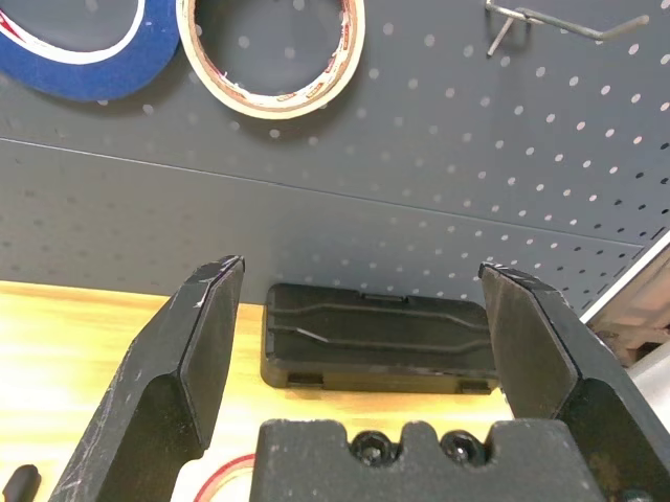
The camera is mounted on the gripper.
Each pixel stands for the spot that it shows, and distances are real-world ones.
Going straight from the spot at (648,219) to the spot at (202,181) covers 344 millimetres.
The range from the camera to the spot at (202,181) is 272 millimetres.
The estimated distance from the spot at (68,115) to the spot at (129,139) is 33 millimetres.
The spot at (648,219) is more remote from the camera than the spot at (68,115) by 95 millimetres.
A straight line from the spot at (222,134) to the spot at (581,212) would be 272 millimetres long.
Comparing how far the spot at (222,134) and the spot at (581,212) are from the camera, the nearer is the spot at (222,134).
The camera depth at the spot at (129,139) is 248 millimetres.
